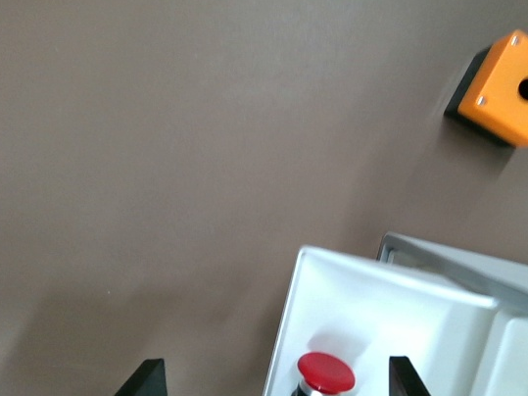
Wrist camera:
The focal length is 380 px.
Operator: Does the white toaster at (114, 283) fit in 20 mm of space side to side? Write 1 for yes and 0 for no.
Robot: I don't see a white toaster.
